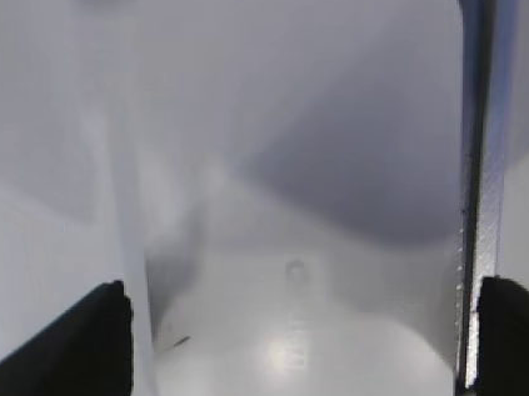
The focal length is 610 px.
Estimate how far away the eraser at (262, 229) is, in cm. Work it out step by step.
True span ≈ 6.1 cm
Edge pixels: (147, 230), (459, 228)
Span in pixels = √((459 - 147)² + (230 - 228)²) = 312 px
Distance = focal length · true span / span in pixels = 610 · 6.1 / 312 = 11.9 cm
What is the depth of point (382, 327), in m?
0.125
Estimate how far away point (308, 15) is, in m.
0.110
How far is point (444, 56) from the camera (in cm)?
11.1
